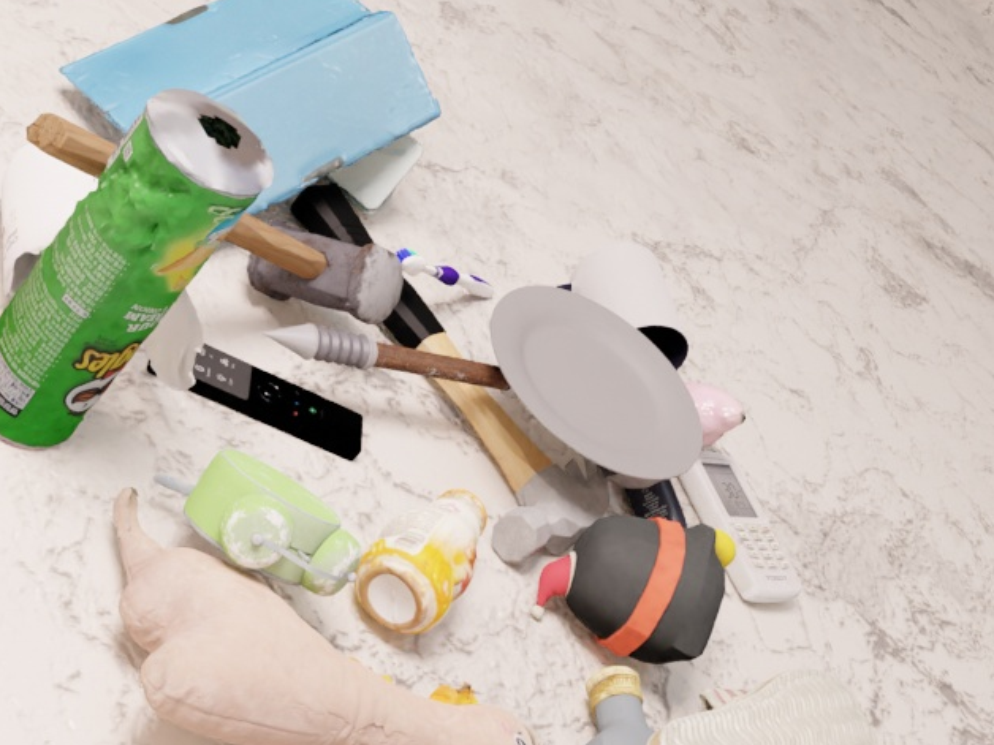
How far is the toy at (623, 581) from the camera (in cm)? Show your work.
Endpoints: (536, 590), (725, 589)
Real size ≈ 12.6 cm
Size in the image = √((725 − 536)² + (590 − 589)²) = 189 px
Focal length ≈ 1450 px
Depth = focal length × real size ÷ size in the image = 1450 × 12.6 ÷ 189 = 96.7 cm
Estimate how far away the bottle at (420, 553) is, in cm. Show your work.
Endpoints: (484, 505), (369, 621)
Real size ≈ 10.0 cm
Size in the image = √((484 − 369)² + (621 − 505)²) = 163 px
Depth = focal length × real size ÷ size in the image = 1450 × 10.0 ÷ 163 = 89.0 cm
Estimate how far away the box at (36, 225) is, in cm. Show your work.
Endpoints: (0, 206), (203, 327)
Real size ≈ 14.1 cm
Size in the image = √((203 − 0)² + (327 − 206)²) = 236 px
Depth = focal length × real size ÷ size in the image = 1450 × 14.1 ÷ 236 = 86.6 cm
